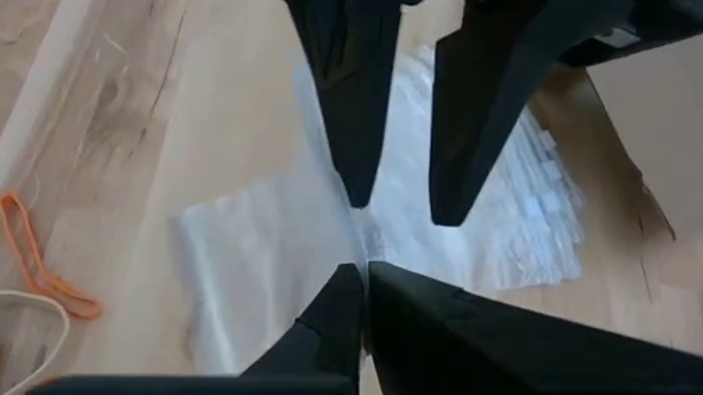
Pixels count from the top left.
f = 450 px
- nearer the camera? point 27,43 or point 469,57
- Point 469,57 is closer.
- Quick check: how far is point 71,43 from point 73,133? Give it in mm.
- Approximately 66 millimetres.
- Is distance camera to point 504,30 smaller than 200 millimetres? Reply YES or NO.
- YES
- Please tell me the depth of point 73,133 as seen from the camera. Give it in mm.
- Roughly 254 millimetres.
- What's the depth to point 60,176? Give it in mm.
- Point 60,176 sits about 242 millimetres away.
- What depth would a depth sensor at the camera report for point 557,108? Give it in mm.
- 376 millimetres.
